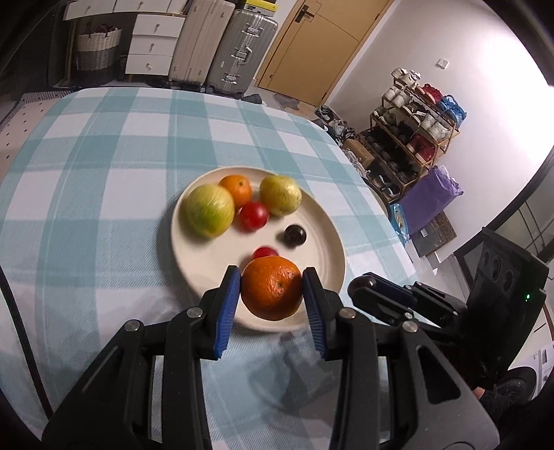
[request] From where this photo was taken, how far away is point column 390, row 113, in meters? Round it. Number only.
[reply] 1.5
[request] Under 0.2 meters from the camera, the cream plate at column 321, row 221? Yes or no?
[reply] no
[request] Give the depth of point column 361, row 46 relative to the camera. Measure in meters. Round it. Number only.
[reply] 1.7
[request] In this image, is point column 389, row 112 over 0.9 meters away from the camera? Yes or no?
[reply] yes
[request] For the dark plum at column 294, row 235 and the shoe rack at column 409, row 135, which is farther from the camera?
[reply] shoe rack
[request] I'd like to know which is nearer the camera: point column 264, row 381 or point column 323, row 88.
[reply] point column 264, row 381
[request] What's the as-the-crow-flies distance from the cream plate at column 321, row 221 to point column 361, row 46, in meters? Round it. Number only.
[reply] 2.6
